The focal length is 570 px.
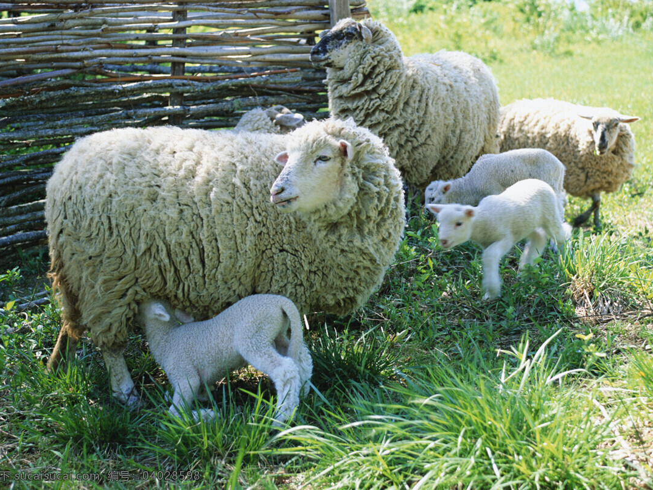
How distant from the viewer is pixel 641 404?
7.97 ft

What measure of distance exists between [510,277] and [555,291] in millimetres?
380

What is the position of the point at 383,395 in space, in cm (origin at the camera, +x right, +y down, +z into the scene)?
(29, 77, 291)

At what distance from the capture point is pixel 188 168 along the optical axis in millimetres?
3160

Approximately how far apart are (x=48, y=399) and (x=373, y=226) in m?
2.00

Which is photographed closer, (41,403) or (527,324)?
(41,403)

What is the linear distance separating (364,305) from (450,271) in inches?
28.5

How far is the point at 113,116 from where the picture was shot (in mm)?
4964

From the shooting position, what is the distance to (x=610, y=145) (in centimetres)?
560

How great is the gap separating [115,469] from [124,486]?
0.16 metres

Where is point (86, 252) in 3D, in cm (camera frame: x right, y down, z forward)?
(-128, 4, 303)

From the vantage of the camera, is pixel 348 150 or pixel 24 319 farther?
pixel 24 319

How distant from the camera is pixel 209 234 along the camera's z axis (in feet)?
10.1

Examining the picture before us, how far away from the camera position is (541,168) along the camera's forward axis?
449 centimetres

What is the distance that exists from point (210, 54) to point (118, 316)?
117 inches

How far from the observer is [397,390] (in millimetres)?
2724

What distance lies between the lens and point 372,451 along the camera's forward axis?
2282 millimetres

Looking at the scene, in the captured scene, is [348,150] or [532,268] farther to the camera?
[532,268]

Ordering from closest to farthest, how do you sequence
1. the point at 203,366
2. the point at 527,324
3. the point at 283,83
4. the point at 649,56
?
1. the point at 203,366
2. the point at 527,324
3. the point at 283,83
4. the point at 649,56

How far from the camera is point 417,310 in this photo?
12.2 feet

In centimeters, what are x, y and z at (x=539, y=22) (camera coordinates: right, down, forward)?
(707, -737, 1892)

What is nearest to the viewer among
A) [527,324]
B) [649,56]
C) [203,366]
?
[203,366]

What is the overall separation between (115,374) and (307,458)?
1.25m
